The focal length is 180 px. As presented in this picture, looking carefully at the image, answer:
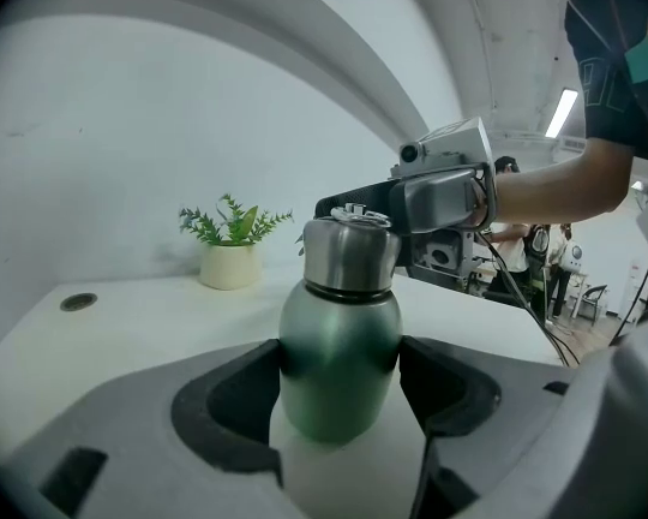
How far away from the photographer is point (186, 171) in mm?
302

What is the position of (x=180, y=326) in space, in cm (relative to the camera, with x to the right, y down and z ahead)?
(-17.6, 8.2, 18.6)

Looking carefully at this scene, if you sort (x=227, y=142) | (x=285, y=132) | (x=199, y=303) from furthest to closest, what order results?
(x=285, y=132) > (x=227, y=142) > (x=199, y=303)

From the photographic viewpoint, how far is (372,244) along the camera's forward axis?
68 mm

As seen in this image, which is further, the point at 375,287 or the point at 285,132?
the point at 285,132

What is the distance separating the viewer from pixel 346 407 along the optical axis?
0.074 metres

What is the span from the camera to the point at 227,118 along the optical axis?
321 millimetres

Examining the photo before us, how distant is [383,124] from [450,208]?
92.6 centimetres

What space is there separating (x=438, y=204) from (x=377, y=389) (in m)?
0.095

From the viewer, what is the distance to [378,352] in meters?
0.072

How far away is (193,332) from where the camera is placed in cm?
18.2

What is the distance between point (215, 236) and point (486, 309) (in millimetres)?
566

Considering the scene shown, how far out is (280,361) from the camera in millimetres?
84

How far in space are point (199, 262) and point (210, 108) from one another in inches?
13.38

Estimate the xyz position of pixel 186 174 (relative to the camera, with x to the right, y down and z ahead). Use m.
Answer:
(-0.284, -0.169, 0.304)

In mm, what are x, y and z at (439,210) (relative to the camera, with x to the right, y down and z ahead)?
(55, -23, 75)

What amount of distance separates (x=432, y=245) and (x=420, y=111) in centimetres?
93.1

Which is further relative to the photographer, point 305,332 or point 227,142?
point 227,142

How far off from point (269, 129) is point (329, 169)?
0.236 m

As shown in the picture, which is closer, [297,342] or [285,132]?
[297,342]

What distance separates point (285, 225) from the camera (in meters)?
0.500

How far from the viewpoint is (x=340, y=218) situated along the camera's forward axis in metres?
0.070

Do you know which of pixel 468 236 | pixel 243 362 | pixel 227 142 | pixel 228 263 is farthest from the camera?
pixel 227 142
